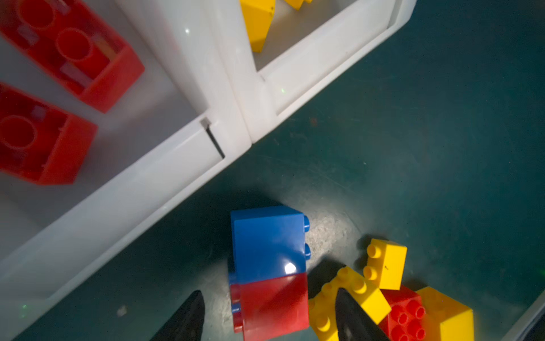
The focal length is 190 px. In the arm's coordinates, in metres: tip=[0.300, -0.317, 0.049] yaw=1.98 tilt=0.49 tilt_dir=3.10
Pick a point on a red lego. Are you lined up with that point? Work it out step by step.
Red lego: at (271, 315)
Where the gripper would land: (264, 281)
Gap right in the image: about 0.005 m
Gap up in the image: about -0.019 m
Image right, in the arm's axes = (cos(yaw), sin(yaw)) = (cos(1.98), sin(1.98)) = (-0.398, 0.917)
Image up, in the arm's axes = (-sin(yaw), cos(yaw)) = (-0.917, -0.398)
Move = gap right * image right + gap up * image up = 0.005 * (-0.398, 0.917) + (-0.019) * (-0.917, -0.398) = (0.015, 0.012) m
Target = tip + move = (0.300, -0.317) + (0.015, 0.012) = (0.315, -0.305) m
Distance to move = sqrt(0.015^2 + 0.012^2) = 0.019 m
Lined up (within 0.02 m)? 0.019 < 0.02, so yes
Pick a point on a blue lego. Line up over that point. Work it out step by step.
Blue lego: at (271, 251)
Where the gripper would land: (264, 281)
Gap right in the image: about 0.004 m
Gap up in the image: about 0.015 m
Image right, in the arm's axes = (cos(yaw), sin(yaw)) = (cos(1.98), sin(1.98)) = (-0.398, 0.917)
Image up, in the arm's axes = (-sin(yaw), cos(yaw)) = (-0.917, -0.398)
Move = gap right * image right + gap up * image up = 0.004 * (-0.398, 0.917) + 0.015 * (-0.917, -0.398) = (-0.015, -0.002) m
Target = tip + move = (0.300, -0.317) + (-0.015, -0.002) = (0.285, -0.319) m
Distance to move = sqrt((-0.015)^2 + (-0.002)^2) = 0.015 m
Lined up before the move (within 0.02 m)? 0.015 < 0.02, so yes
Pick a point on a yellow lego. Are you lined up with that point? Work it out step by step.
Yellow lego: at (383, 271)
Where the gripper would land: (264, 281)
Gap right in the image: about 0.093 m
Gap up in the image: about -0.013 m, after correcting for the viewing angle (in raw pixels, the point is above the landing spot)
Image right, in the arm's axes = (cos(yaw), sin(yaw)) = (cos(1.98), sin(1.98)) = (-0.398, 0.917)
Image up, in the arm's axes = (-sin(yaw), cos(yaw)) = (-0.917, -0.398)
Move = gap right * image right + gap up * image up = 0.093 * (-0.398, 0.917) + (-0.013) * (-0.917, -0.398) = (-0.025, 0.090) m
Target = tip + move = (0.300, -0.317) + (-0.025, 0.090) = (0.275, -0.227) m
Distance to move = sqrt((-0.025)^2 + 0.090^2) = 0.093 m
Lined up (within 0.02 m)? 0.093 >= 0.02, so no
